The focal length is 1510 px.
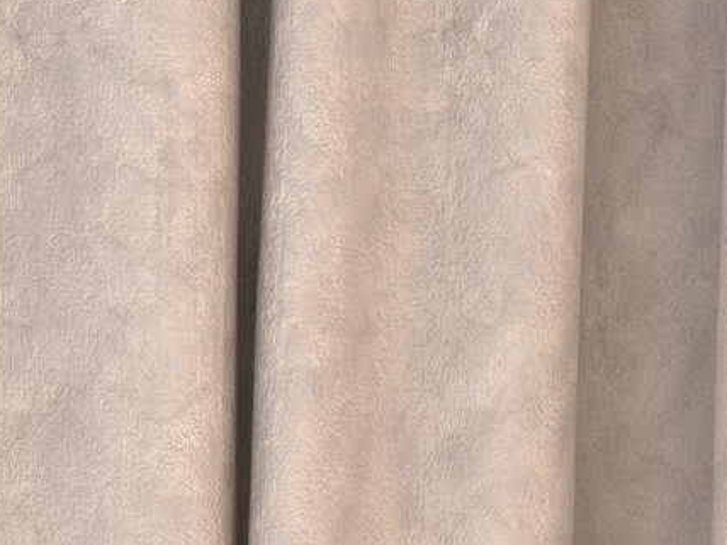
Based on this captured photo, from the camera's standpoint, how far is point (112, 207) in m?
0.58

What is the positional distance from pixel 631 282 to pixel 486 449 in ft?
0.39

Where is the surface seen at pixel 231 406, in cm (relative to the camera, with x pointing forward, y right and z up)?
(60, -5, -5)

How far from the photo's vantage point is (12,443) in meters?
0.61

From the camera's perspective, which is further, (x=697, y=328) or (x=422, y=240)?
(x=697, y=328)

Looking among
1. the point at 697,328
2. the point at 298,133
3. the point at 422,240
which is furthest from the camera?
the point at 697,328

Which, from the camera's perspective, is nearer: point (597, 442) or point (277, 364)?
point (277, 364)

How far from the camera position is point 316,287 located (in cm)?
59

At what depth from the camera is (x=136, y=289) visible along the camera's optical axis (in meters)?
0.58

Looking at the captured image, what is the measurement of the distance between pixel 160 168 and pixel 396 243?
0.10 metres

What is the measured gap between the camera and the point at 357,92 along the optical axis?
0.60 metres

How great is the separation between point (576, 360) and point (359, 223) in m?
0.11

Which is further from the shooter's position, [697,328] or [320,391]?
[697,328]

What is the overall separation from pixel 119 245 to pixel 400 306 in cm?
12

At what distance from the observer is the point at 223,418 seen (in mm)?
596

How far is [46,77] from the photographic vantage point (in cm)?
60

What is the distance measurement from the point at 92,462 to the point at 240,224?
123mm

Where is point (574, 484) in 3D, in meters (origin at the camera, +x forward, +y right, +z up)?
(0.64, 0.09, -0.09)

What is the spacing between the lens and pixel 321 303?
1.93ft

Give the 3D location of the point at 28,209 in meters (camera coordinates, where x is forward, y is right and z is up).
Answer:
(0.60, -0.13, 0.02)

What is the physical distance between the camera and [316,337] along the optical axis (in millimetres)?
589

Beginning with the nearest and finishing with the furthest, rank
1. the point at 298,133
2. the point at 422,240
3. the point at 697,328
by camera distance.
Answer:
the point at 298,133, the point at 422,240, the point at 697,328

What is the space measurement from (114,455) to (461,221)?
163 mm
